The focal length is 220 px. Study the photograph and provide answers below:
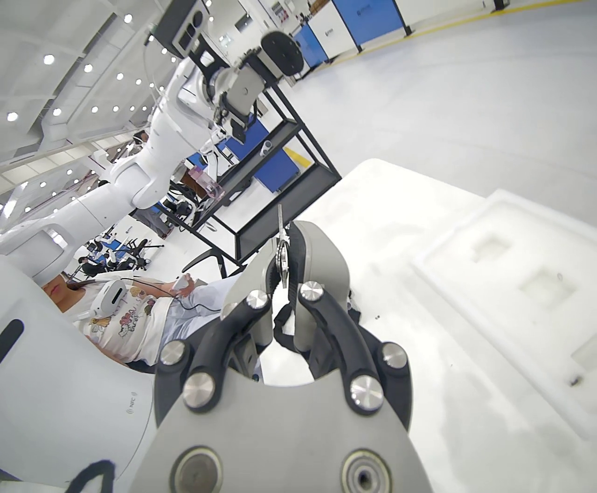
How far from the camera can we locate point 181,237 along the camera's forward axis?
3992 millimetres

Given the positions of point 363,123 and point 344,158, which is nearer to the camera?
point 344,158

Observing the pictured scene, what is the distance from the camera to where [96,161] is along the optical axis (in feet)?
16.555

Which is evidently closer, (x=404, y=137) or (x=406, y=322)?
(x=406, y=322)

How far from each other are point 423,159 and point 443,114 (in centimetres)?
46.8

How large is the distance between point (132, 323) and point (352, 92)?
11.068 feet

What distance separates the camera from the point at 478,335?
310mm

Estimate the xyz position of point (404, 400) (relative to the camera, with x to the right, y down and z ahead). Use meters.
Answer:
(0.032, 0.047, 0.061)

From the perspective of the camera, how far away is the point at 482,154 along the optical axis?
1.133 m

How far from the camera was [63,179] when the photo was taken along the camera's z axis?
16.570ft

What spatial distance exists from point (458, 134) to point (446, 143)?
0.292ft

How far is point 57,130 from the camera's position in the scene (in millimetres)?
4446

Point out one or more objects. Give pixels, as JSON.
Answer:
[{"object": "small silver metal key", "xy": [280, 224]}]

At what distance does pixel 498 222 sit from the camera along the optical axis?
350 millimetres

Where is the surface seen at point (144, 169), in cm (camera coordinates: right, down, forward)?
(-35.8, -16.7, 53.5)

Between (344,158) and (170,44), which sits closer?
(170,44)

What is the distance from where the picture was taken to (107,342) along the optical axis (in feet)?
2.448

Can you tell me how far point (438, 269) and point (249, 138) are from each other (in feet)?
6.100
